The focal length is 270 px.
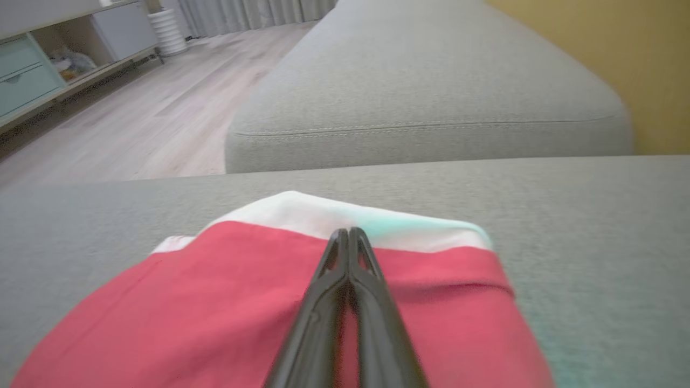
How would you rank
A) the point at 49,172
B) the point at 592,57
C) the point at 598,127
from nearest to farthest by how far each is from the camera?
the point at 598,127
the point at 592,57
the point at 49,172

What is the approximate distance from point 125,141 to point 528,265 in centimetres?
161.3

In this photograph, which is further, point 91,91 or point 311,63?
point 91,91

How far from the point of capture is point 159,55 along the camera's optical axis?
227.6cm

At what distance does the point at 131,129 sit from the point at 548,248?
5.706 feet

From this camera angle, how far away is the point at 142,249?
0.157 meters

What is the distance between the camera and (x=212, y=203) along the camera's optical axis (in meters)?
0.188

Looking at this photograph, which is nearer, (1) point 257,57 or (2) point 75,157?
(2) point 75,157

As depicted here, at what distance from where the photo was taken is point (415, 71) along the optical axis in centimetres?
35.8

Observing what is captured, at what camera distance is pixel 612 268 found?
111mm

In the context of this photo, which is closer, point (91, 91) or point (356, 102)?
point (356, 102)

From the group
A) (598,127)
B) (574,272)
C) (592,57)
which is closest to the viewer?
(574,272)

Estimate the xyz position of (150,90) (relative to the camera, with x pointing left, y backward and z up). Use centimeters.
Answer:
(131.2, -174.8, 84.0)

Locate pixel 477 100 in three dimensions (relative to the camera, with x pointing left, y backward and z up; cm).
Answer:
(-15.7, -31.2, 13.6)

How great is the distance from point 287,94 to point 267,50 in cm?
213.3

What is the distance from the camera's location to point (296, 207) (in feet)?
0.345

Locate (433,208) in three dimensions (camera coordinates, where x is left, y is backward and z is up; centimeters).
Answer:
(-5.1, -15.3, 0.4)

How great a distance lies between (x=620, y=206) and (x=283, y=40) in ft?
8.918

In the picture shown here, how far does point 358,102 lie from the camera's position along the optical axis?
1.123ft

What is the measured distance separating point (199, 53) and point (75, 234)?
2922 mm

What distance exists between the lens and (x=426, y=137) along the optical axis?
1.040 feet

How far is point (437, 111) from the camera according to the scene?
1.038 feet

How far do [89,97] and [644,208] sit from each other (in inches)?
110.72
